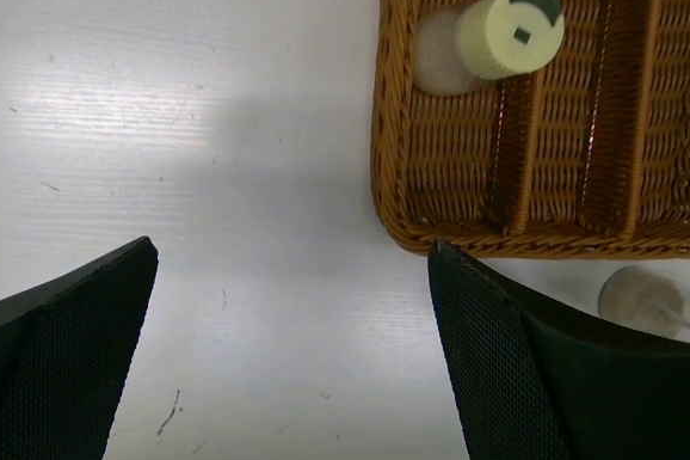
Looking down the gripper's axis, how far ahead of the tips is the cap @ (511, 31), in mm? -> Roughly 142 mm ahead of the tips.
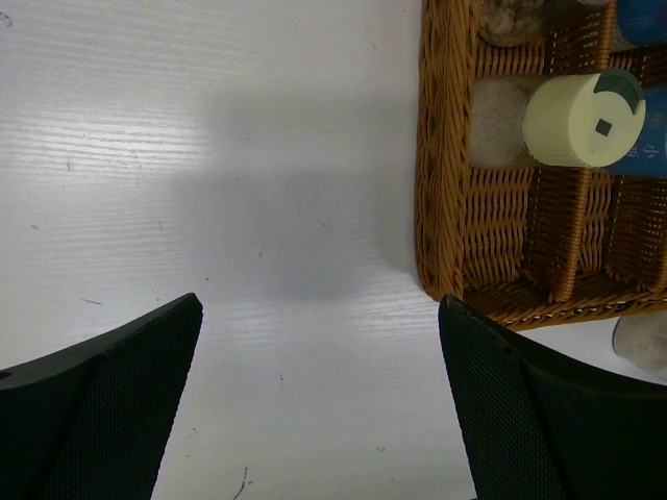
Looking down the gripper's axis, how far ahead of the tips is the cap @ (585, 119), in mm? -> Roughly 95 mm ahead of the tips.
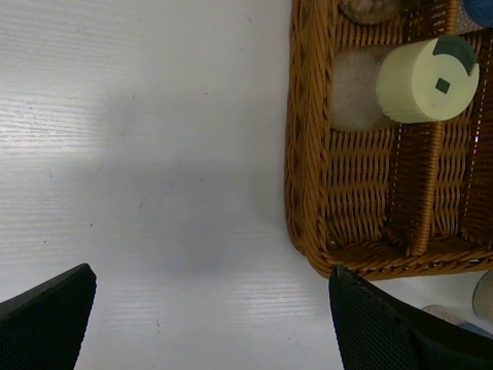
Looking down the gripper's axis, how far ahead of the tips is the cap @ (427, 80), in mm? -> Roughly 124 mm ahead of the tips.
